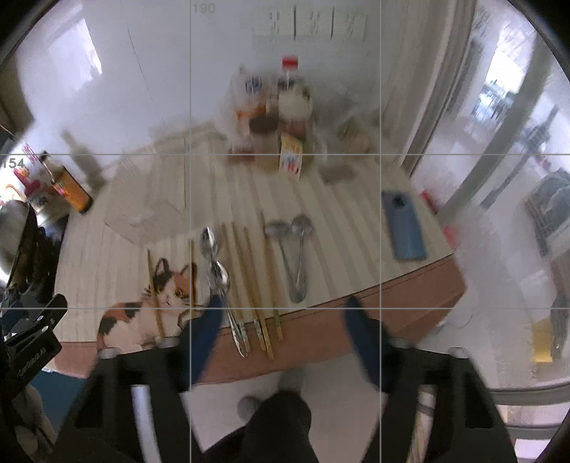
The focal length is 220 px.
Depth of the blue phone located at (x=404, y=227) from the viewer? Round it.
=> 39 centimeters
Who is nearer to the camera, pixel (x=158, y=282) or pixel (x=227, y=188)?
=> Pixel (x=158, y=282)
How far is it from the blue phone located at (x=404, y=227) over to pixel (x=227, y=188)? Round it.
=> 38 centimeters
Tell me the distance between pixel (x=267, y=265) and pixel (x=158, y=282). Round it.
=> 21 centimeters
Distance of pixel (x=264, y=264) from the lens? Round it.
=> 37 centimeters
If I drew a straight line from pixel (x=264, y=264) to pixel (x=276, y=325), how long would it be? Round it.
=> 10 centimeters
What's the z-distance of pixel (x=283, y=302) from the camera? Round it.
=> 34 centimeters
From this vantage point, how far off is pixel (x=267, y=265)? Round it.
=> 37 centimeters
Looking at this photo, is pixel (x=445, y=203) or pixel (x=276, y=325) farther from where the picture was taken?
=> Pixel (x=445, y=203)
